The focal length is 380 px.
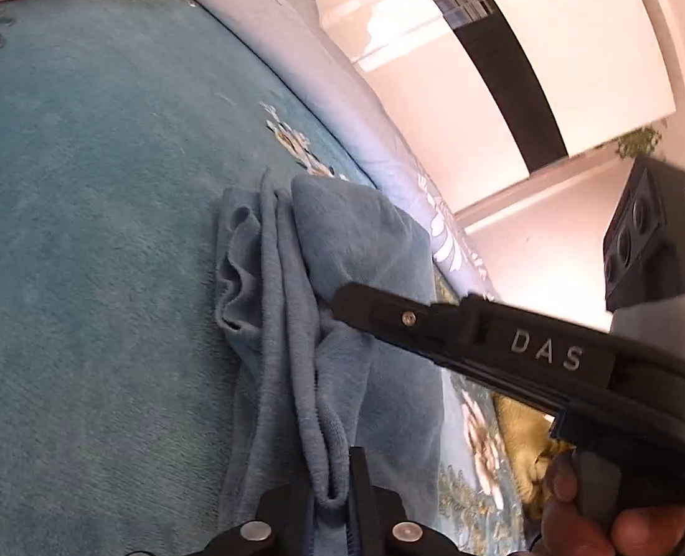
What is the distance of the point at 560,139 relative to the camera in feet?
6.270

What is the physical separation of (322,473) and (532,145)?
7.640 feet

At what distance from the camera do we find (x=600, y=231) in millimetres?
2955

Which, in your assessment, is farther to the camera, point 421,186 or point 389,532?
point 421,186

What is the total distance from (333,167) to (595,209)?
12.020ft

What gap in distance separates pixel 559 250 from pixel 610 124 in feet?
5.129

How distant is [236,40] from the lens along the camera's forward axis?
1.543 feet

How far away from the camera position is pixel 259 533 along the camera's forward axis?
2.77 inches

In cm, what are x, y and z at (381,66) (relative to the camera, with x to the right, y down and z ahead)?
(20.2, -107.7, 170.9)

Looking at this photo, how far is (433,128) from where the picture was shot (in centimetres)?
193.9

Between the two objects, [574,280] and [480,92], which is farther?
[574,280]

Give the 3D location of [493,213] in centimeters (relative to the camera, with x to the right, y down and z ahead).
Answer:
(157.4, -73.3, 378.9)

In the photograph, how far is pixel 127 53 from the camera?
21.6 centimetres

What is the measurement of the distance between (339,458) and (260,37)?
0.570 metres

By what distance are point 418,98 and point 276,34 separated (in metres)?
1.539

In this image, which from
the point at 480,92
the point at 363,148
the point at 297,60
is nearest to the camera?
the point at 297,60

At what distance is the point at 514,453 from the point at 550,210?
3.527m

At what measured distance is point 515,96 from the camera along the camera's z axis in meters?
1.773

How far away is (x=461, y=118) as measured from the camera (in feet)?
6.206

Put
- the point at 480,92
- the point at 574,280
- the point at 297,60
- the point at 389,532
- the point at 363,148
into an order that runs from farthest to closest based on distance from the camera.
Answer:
the point at 574,280, the point at 480,92, the point at 363,148, the point at 297,60, the point at 389,532

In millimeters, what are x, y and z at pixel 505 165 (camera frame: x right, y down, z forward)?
(957, -700, 2066)

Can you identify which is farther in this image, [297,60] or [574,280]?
[574,280]

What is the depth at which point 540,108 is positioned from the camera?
5.920ft
